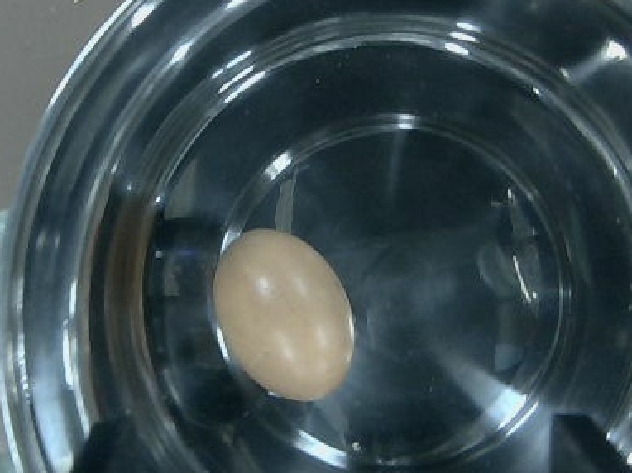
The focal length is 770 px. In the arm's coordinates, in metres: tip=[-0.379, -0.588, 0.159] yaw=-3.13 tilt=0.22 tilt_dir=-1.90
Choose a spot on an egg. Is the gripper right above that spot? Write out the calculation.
Egg: pixel (282, 305)
Going straight down, the gripper lands at: (293, 371)
Error right in the picture ≈ -0.004 m
Error up in the picture ≈ 0.022 m
Picture right, in the arm's axes = (cos(yaw), sin(yaw)) = (cos(-3.13), sin(-3.13)) = (-1.000, -0.012)
Picture up, in the arm's axes = (-sin(yaw), cos(yaw)) = (0.012, -1.000)
Move = error right · picture right + error up · picture up = -0.004 · (-1.000, -0.012) + 0.022 · (0.012, -1.000) = (0.004, -0.022) m
Target = tip + move = (-0.379, -0.588) + (0.004, -0.022) = (-0.375, -0.610) m
Length of the move = √(0.004² + (-0.022)²) = 0.022 m
Lined up (within 0.02 m)? 0.022 ≥ 0.02, so no
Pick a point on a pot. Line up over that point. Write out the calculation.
Pot: pixel (480, 78)
Going straight down, the gripper lands at: (293, 371)
Error right in the picture ≈ 0.065 m
Error up in the picture ≈ 0.100 m
Picture right, in the arm's axes = (cos(yaw), sin(yaw)) = (cos(-3.13), sin(-3.13)) = (-1.000, -0.012)
Picture up, in the arm's axes = (-sin(yaw), cos(yaw)) = (0.012, -1.000)
Move = error right · picture right + error up · picture up = 0.065 · (-1.000, -0.012) + 0.100 · (0.012, -1.000) = (-0.064, -0.101) m
Target = tip + move = (-0.379, -0.588) + (-0.064, -0.101) = (-0.443, -0.689) m
Length of the move = √((-0.064)² + (-0.101)²) = 0.120 m
Lined up before moving (within 0.02 m)? 0.120 ≥ 0.02, so no
